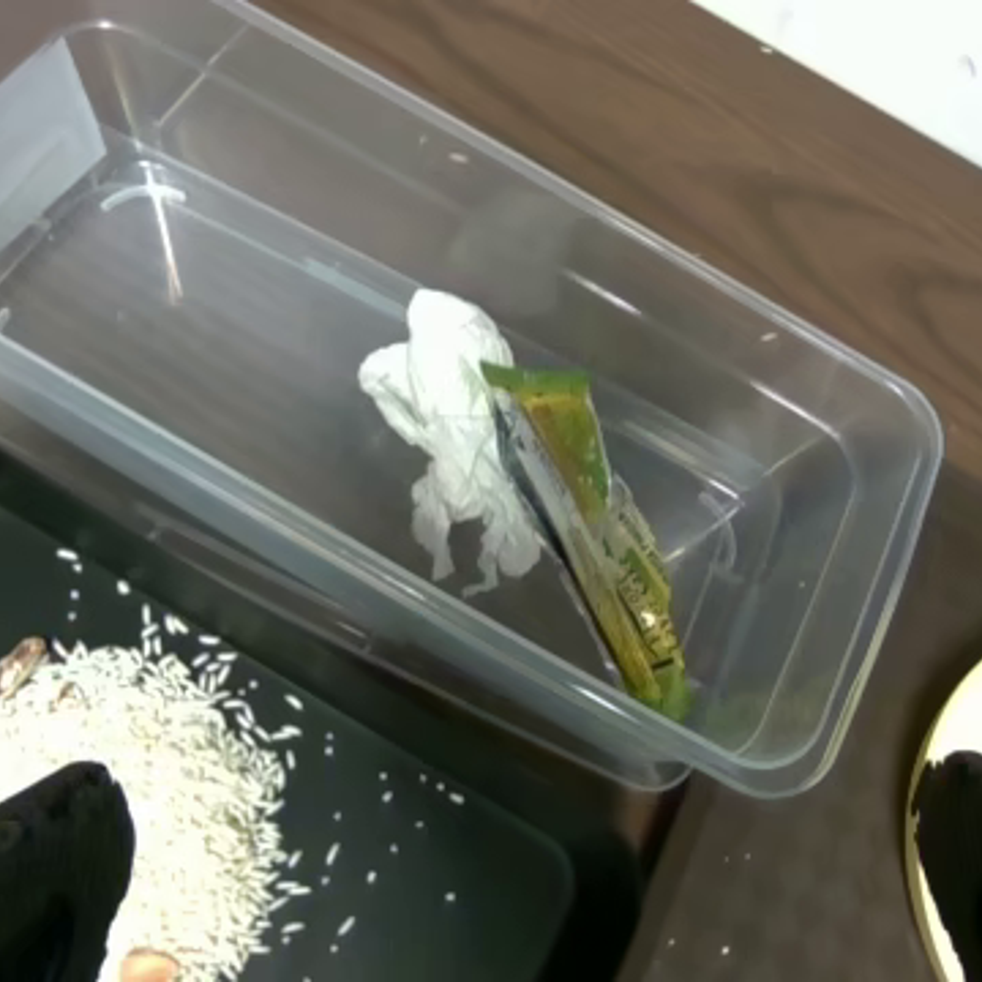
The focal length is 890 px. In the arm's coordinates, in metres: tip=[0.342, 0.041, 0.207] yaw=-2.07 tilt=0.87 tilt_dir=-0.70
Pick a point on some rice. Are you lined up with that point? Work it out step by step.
Rice: pixel (75, 737)
Spot straight below the gripper: (359, 838)
Offset right in the picture ≈ -0.093 m
Offset up in the picture ≈ 0.028 m
Picture right, in the arm's axes = (cos(yaw), sin(yaw)) = (cos(-2.07), sin(-2.07)) = (-0.479, -0.878)
Picture up, in the arm's axes = (-sin(yaw), cos(yaw)) = (0.878, -0.479)
Move = offset right · picture right + offset up · picture up = -0.093 · (-0.479, -0.878) + 0.028 · (0.878, -0.479) = (0.069, 0.068) m
Goal = tip + move = (0.342, 0.041) + (0.069, 0.068) = (0.411, 0.109) m
Distance to move = √(0.069² + 0.068²) = 0.097 m
Lined up (within 0.02 m)? 0.097 ≥ 0.02, so no
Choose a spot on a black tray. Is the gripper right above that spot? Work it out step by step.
Black tray: pixel (429, 874)
Spot straight below the gripper: (359, 838)
Offset right in the picture ≈ 0.023 m
Offset up in the picture ≈ -0.011 m
Picture right, in the arm's axes = (cos(yaw), sin(yaw)) = (cos(-2.07), sin(-2.07)) = (-0.479, -0.878)
Picture up, in the arm's axes = (-sin(yaw), cos(yaw)) = (0.878, -0.479)
Move = offset right · picture right + offset up · picture up = 0.023 · (-0.479, -0.878) + (-0.011) · (0.878, -0.479) = (-0.021, -0.015) m
Goal = tip + move = (0.342, 0.041) + (-0.021, -0.015) = (0.321, 0.026) m
Distance to move = √((-0.021)² + (-0.015)²) = 0.026 m
Lined up (within 0.02 m)? 0.026 ≥ 0.02, so no
